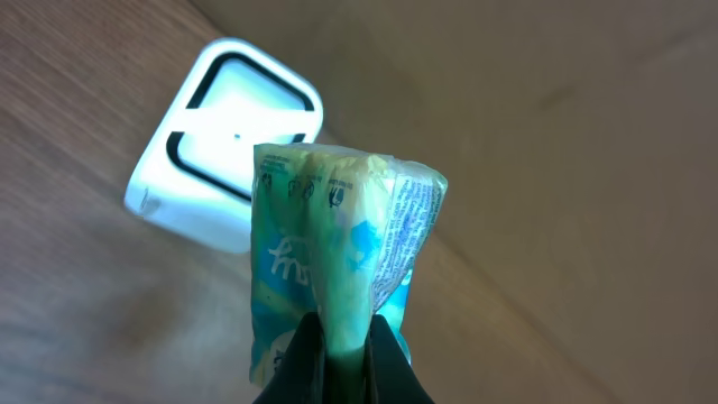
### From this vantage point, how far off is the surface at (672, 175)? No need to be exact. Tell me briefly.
Seen from the camera, the surface at (672, 175) lies at a depth of 23 cm.

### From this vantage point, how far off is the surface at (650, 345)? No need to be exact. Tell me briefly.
Seen from the camera, the surface at (650, 345) lies at a depth of 36 cm.

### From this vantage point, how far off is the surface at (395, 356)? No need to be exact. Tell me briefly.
Seen from the camera, the surface at (395, 356) lies at a depth of 7 cm.

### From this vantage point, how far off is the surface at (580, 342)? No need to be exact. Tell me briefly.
Seen from the camera, the surface at (580, 342) lies at a depth of 41 cm.

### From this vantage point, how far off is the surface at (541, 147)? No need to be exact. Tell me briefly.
Seen from the camera, the surface at (541, 147) lies at a depth of 26 cm.

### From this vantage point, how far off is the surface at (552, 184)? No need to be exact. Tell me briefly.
Seen from the camera, the surface at (552, 184) lies at a depth of 28 cm.

